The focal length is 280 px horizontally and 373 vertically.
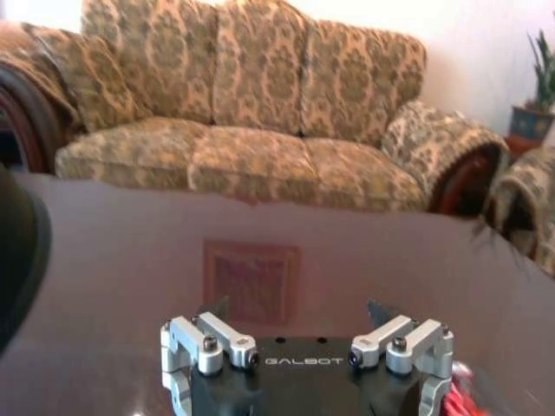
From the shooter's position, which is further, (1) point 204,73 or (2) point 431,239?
(1) point 204,73

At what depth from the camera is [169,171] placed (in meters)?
1.204

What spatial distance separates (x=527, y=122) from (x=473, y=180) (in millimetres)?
1127

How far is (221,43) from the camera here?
167.3cm

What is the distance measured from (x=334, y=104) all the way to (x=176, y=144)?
957mm

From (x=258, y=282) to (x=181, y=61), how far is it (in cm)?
141.6

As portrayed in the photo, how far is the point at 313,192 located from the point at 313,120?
0.626 meters

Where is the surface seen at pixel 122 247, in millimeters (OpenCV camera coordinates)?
(-347, 57, 622)

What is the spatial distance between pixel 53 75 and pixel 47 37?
0.121 m

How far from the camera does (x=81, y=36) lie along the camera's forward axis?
1325 millimetres

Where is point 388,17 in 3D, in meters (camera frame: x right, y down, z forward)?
(0.749, -1.011, 1.934)

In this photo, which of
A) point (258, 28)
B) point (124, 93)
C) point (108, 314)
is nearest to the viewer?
point (108, 314)

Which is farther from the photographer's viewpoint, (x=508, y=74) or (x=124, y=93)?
(x=508, y=74)

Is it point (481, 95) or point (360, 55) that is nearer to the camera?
point (360, 55)

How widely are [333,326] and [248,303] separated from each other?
16.2 cm

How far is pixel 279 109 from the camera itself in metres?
1.739

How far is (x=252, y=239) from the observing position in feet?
2.335

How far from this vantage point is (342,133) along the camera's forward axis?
1.768 metres

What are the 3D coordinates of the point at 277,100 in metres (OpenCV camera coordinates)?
(-0.015, -0.519, 1.730)

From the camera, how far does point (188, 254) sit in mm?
632

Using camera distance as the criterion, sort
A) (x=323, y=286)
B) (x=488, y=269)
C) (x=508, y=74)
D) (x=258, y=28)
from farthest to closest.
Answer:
(x=508, y=74), (x=258, y=28), (x=488, y=269), (x=323, y=286)

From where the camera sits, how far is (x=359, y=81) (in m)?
1.723

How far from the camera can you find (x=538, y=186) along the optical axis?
1.079 metres
